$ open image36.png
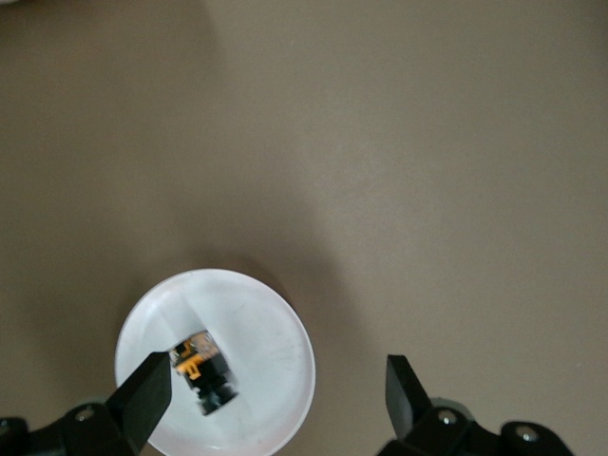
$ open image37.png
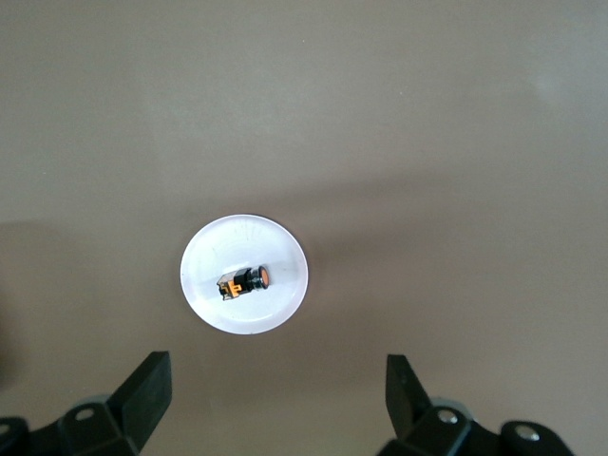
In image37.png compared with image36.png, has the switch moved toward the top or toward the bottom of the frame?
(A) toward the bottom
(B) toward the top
B
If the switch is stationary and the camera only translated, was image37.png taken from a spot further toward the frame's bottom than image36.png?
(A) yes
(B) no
A
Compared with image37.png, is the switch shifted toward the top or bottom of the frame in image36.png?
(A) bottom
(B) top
A
